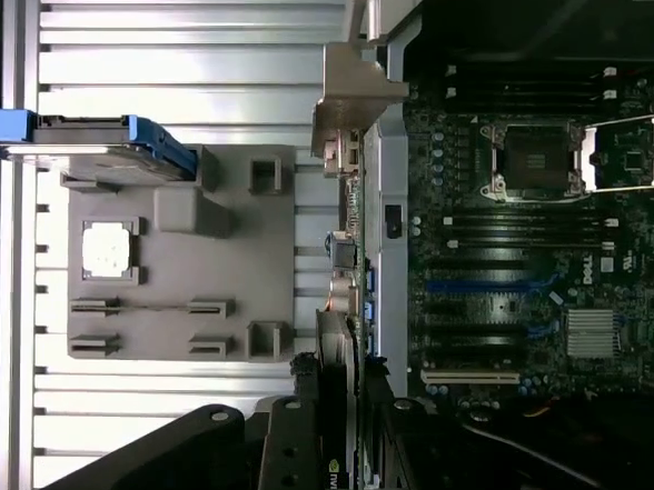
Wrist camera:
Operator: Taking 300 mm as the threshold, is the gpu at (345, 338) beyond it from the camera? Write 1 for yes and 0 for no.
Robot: 0
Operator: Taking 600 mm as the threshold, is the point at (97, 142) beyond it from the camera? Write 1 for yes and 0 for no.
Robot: 0
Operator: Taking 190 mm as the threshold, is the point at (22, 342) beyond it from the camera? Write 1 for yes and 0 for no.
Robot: 1
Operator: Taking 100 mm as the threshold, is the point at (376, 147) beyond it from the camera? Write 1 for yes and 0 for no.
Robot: 1
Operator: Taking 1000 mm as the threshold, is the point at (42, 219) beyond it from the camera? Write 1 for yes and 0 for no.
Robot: 0
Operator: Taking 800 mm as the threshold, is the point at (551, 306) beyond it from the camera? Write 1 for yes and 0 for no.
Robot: 0
